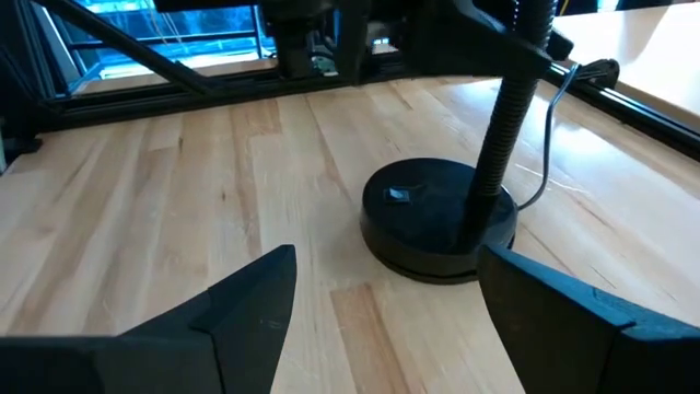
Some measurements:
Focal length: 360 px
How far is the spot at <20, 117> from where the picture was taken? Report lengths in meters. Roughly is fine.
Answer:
0.44
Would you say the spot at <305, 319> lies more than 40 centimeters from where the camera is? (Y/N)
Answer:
N
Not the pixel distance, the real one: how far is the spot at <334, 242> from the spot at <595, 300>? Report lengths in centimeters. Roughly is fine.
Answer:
24
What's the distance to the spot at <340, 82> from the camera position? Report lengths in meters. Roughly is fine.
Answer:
0.54
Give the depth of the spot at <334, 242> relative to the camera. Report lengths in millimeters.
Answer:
295
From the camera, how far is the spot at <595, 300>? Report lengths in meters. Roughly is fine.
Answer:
0.07
